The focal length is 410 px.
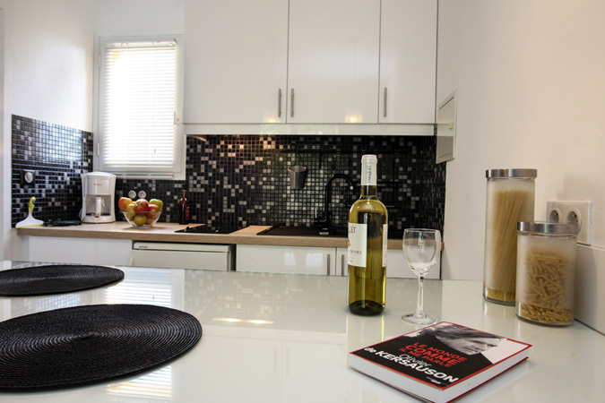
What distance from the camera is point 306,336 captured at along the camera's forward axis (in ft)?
2.37

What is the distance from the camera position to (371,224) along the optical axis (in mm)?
820

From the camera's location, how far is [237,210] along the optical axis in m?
3.17

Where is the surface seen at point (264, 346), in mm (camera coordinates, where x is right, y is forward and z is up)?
(-62, 677, -239)

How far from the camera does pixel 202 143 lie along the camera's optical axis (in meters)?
3.20

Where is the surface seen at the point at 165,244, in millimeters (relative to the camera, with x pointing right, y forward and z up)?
(-843, 2521, -267)

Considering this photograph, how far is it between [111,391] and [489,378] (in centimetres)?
50

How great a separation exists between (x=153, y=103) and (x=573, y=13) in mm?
2828

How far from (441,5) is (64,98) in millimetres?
2619

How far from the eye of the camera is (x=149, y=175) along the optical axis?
320cm

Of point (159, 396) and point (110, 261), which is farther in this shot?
point (110, 261)

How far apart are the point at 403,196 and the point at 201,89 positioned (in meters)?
1.62

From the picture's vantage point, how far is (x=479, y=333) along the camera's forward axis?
70cm

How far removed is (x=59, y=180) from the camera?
115 inches

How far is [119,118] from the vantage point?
322 centimetres

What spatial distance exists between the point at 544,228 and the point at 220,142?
266cm

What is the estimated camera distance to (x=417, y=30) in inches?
101

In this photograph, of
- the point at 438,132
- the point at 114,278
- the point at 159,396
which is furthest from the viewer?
the point at 438,132

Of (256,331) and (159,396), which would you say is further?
(256,331)

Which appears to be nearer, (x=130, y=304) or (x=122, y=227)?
(x=130, y=304)

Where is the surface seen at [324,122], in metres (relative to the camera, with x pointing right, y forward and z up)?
(0.14, 2.69, 0.52)

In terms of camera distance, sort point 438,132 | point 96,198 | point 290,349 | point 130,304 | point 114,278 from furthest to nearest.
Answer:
point 96,198 > point 438,132 > point 114,278 > point 130,304 > point 290,349

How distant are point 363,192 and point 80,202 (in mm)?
2980
